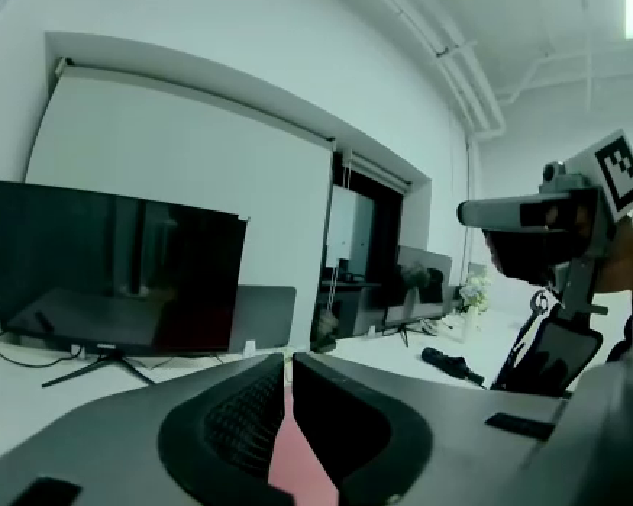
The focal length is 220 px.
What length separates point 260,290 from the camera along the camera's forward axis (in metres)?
0.71

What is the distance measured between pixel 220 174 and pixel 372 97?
102.6cm

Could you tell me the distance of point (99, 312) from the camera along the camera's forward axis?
1.130ft

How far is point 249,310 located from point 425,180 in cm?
165.0

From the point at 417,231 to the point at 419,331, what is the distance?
2.587ft

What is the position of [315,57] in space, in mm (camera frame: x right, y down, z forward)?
(25, -986, 889)

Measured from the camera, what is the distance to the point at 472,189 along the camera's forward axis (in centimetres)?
235.2

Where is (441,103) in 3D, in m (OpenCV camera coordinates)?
(1.311, -1.492, 1.865)

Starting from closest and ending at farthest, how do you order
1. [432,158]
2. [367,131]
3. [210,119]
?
[210,119] < [367,131] < [432,158]

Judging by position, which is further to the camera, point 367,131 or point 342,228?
point 342,228

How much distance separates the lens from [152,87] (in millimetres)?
592

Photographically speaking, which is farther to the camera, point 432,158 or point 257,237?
point 432,158

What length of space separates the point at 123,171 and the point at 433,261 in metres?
1.53

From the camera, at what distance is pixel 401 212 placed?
1.80 metres

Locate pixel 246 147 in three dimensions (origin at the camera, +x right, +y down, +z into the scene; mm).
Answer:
(-298, -472, 877)

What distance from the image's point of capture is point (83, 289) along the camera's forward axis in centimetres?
32.0

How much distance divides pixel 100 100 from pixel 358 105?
122.0 cm

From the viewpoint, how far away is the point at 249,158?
0.89m

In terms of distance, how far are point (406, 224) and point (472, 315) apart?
2.885 feet

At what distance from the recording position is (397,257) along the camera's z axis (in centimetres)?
99.1

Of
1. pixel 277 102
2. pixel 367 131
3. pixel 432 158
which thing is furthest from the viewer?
pixel 432 158

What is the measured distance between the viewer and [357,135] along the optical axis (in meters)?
1.13

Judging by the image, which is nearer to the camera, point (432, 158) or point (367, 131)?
point (367, 131)
